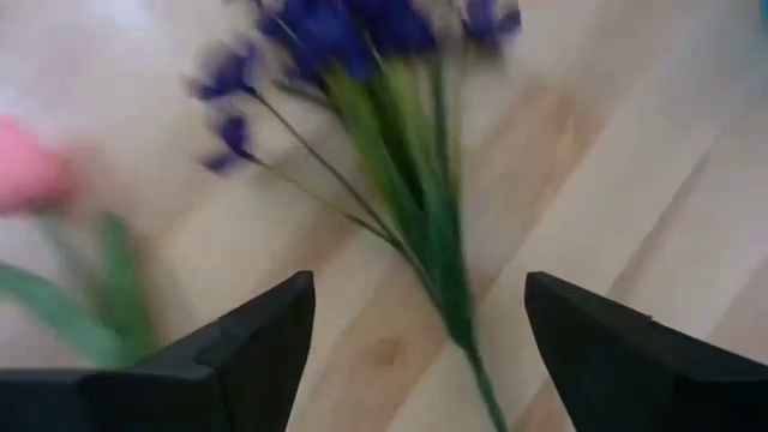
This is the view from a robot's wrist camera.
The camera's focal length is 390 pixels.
Would a leftward sideways sweep of the gripper, in the camera's view, be the direction that could clip the broad green leaf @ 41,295?
Answer:
yes
If you widened the canvas to add room next to the purple flower @ 486,25 on the side away from the broad green leaf, which edge would you extend, left or right?
Answer:
right
